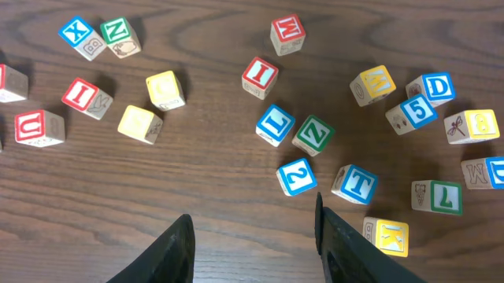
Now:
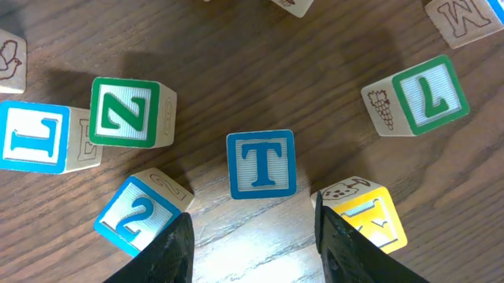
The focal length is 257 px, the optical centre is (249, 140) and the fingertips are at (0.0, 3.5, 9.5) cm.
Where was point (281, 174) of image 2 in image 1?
[365, 192]
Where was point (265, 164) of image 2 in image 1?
[361, 184]
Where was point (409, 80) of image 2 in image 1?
[438, 185]
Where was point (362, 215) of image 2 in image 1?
[391, 231]
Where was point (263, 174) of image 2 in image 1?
[358, 187]
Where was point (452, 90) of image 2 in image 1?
[456, 201]
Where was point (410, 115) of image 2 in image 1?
[433, 201]
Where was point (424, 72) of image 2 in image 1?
[447, 186]
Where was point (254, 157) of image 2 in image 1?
[357, 179]
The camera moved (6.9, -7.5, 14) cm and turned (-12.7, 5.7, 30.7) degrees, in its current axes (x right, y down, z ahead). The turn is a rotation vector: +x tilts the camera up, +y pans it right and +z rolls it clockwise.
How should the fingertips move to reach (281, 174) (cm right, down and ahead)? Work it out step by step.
Same point in image 1: (365, 192)
Lens distortion: small
With the camera's turn undone = (365, 192) rotated by (12.7, -5.7, -30.7) degrees = (332, 79)
Disparity in y = 79 - 174 = -95 px
Pixels from centre = 79 - 140 = -61 px
Depth = (focal length × move down - pixels from centre × move ahead) / disparity = (257 × (-7.5) - (-61) × 14) / (-95) = (-1927.5 - (-854)) / (-95) = -1073.5 / (-95) = 11.3 cm
Right of the camera = (x - centre x) × depth / focal length = (281 - 249) × 11.3 / 257 = 1.4 cm
Down from the camera = (y - centre y) × depth / focal length = (174 - 140) × 11.3 / 257 = 1.5 cm
From the fingertips = (right, down, depth) - fingertips = (1.4, 1.5, 11.3) - (0.0, 3.5, 9.5) = (1.4, -2.0, 1.8) cm
If I closed now, would that point be between the fingertips? no
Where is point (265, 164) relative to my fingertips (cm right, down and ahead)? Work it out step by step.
Same point in image 1: (361, 184)
Lens distortion: small
With the camera's turn undone = (361, 184) rotated by (12.7, -5.7, -30.7) degrees = (326, 74)
Disparity in y = 74 - 164 = -90 px
Pixels from centre = 74 - 140 = -66 px
Depth = (focal length × move down - pixels from centre × move ahead) / disparity = (257 × (-7.5) - (-66) × 14) / (-90) = (-1927.5 - (-924)) / (-90) = -1003.5 / (-90) = 11.2 cm
Right of the camera = (x - centre x) × depth / focal length = (265 - 249) × 11.2 / 257 = 0.7 cm
Down from the camera = (y - centre y) × depth / focal length = (164 - 140) × 11.2 / 257 = 1.0 cm
From the fingertips = (right, down, depth) - fingertips = (0.7, 1.0, 11.2) - (0.0, 3.5, 9.5) = (0.7, -2.5, 1.7) cm
If I closed now, would that point be between the fingertips? no
